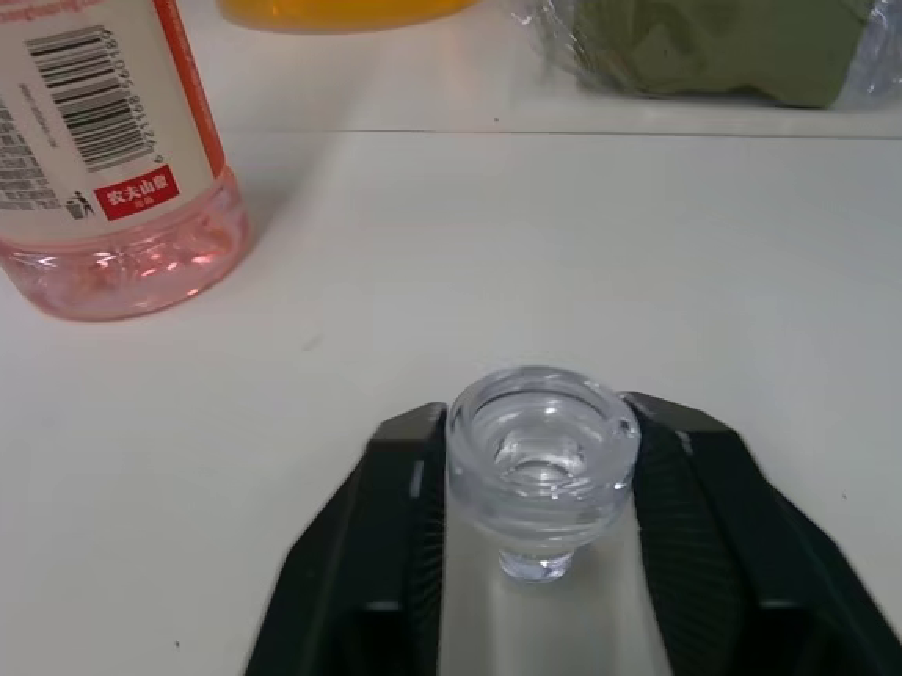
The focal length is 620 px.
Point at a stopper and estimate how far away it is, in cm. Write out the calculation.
Position in the image: (540, 449)
Endpoints: (542, 366), (542, 581)
Size in pixels = 581 - 366 = 215 px
Real size ≈ 3.5 cm
Distance from the camera = focal length × real size / size in pixels = 620 × 3.5 / 215 = 10.1 cm
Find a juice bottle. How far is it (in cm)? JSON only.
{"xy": [105, 149], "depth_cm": 13.6}
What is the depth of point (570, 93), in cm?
24.9
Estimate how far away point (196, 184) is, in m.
0.157
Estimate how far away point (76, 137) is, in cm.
13.2
